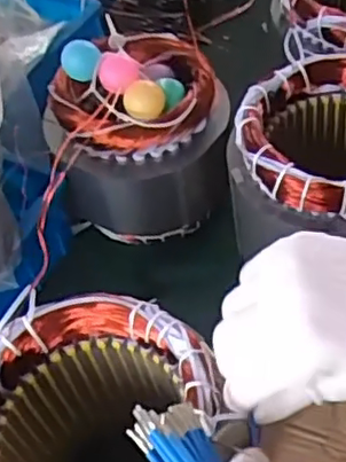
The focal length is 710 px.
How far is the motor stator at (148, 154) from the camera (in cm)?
59.6
